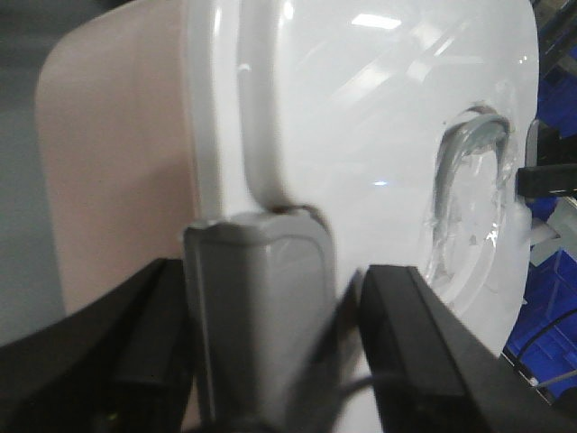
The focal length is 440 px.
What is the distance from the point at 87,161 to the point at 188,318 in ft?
0.20

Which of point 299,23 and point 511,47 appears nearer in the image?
point 299,23

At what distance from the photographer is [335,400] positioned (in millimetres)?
125

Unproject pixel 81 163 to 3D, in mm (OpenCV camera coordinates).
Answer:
(-56, -9, 128)

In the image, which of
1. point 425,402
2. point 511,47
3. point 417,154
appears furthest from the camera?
point 511,47

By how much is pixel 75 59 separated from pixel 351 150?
0.08 metres

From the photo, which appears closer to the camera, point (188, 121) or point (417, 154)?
point (188, 121)

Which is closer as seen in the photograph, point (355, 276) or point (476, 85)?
point (355, 276)

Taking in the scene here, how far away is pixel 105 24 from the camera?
0.11 m

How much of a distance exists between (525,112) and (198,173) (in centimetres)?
22.1

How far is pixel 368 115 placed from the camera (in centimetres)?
12.2

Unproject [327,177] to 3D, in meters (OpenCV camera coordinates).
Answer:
(0.012, -0.005, 0.110)

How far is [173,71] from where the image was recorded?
0.314 ft

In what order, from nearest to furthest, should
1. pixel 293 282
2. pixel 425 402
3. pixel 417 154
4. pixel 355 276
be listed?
pixel 425 402
pixel 293 282
pixel 355 276
pixel 417 154

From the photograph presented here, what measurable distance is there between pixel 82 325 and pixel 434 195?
131mm

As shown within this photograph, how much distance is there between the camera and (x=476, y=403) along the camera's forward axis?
0.06 m

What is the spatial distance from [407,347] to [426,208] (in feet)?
0.31

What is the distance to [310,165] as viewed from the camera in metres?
0.10

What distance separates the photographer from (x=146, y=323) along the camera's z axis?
87mm

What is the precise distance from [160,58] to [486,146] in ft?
0.50

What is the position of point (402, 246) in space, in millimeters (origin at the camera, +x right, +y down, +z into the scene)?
(41, 17, 151)

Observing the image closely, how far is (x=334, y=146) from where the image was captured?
0.11 meters

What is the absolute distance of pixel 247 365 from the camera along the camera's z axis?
9.1cm
